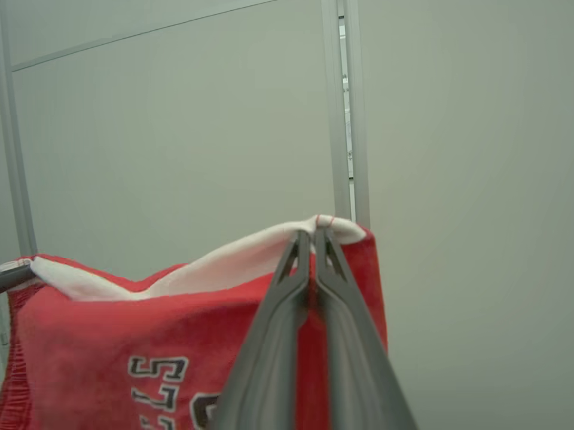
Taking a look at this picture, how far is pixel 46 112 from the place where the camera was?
0.83 meters

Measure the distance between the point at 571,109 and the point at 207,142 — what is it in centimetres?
81.0

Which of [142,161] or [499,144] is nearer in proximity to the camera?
[499,144]

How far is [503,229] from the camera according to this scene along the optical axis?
0.62 m

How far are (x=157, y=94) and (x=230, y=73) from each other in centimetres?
20.1

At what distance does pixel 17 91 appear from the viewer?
33.51 inches

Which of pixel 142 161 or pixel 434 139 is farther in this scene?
pixel 142 161

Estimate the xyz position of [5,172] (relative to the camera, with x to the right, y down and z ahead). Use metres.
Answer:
(-0.816, -0.124, 0.861)

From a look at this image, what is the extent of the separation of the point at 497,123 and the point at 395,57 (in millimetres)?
266

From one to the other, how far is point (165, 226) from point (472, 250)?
757mm

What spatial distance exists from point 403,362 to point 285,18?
0.85 metres

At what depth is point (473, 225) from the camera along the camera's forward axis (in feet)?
2.08

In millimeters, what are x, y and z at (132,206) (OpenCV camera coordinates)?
(-415, -22, 809)

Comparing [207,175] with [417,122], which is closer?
[417,122]

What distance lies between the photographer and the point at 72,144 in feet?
2.71

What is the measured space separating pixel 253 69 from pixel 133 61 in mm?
326

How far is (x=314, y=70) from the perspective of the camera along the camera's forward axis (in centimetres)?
64.8

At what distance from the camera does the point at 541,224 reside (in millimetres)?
598

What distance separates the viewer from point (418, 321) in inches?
26.82

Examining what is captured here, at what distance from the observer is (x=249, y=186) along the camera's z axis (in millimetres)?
727

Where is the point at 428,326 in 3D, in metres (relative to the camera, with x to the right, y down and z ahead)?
(0.335, 0.264, 0.676)
